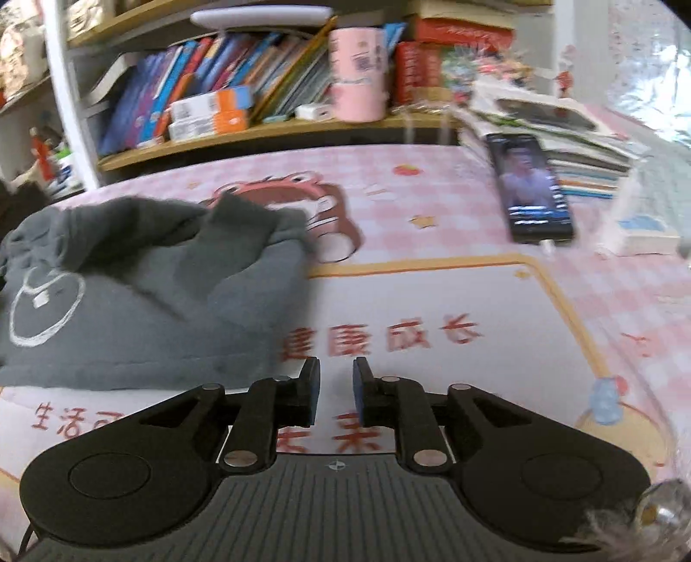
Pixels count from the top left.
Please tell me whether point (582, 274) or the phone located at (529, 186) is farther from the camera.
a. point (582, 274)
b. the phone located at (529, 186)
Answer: b
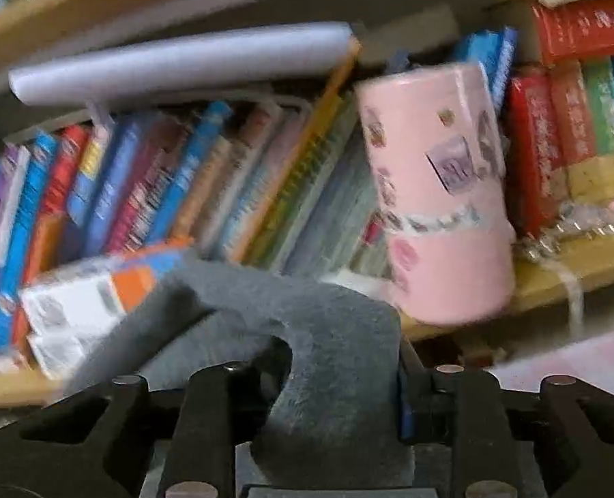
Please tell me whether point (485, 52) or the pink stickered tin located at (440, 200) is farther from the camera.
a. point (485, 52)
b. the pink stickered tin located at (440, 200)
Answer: a
